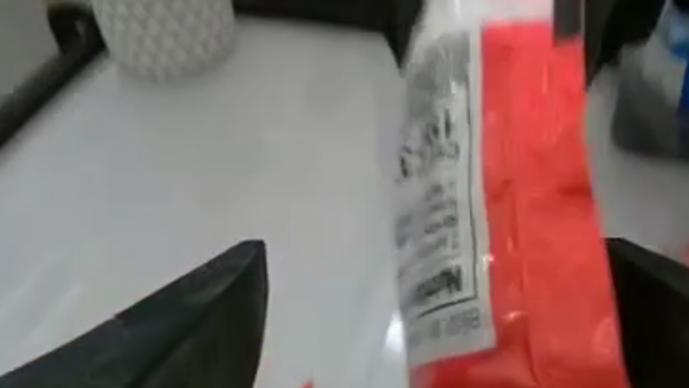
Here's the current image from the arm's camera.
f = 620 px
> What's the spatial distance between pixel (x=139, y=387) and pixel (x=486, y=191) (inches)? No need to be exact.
2 in
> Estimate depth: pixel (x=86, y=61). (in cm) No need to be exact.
64 cm
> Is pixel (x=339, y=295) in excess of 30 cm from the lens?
Yes
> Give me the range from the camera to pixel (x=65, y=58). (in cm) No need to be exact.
63 cm
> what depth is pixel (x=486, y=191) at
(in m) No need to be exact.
0.09 m
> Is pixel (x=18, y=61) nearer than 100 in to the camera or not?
Yes
